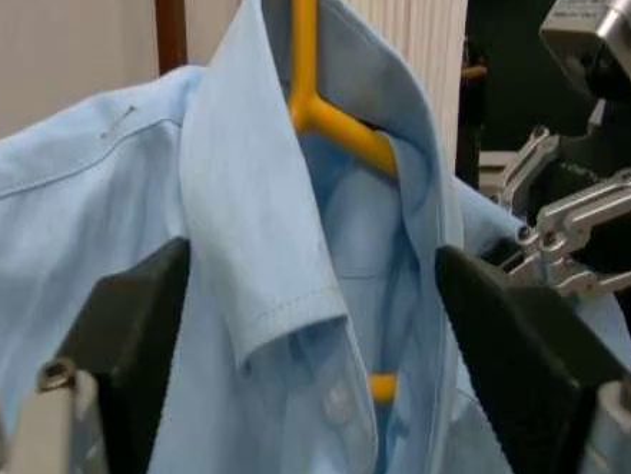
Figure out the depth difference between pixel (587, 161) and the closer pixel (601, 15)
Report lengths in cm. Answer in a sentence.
The depth gap between pixel (601, 15) and the farther pixel (587, 161) is 4.1 cm.
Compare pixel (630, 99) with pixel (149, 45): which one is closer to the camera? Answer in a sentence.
Measured from the camera, the closer of pixel (630, 99) and pixel (149, 45) is pixel (630, 99).
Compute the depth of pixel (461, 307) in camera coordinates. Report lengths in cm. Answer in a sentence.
In camera coordinates, pixel (461, 307) has a depth of 13.5 cm.
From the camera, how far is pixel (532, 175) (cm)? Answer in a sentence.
The photo places pixel (532, 175) at a depth of 29.5 cm.
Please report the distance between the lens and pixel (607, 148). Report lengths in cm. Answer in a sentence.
The depth of pixel (607, 148) is 28.0 cm.
